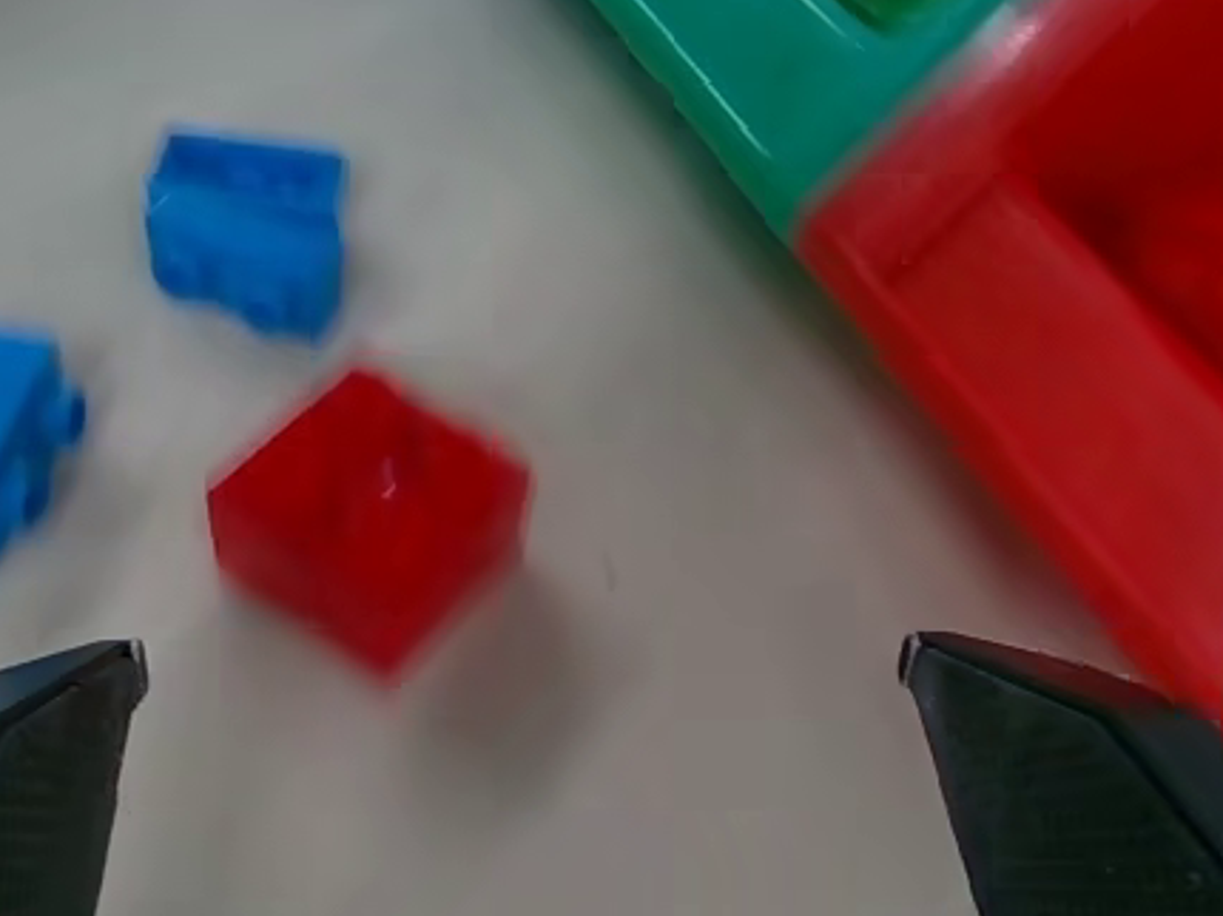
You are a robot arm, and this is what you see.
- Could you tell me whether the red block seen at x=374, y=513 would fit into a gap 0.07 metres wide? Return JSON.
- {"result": true}
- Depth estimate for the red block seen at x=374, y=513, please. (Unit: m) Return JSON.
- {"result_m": 0.144}
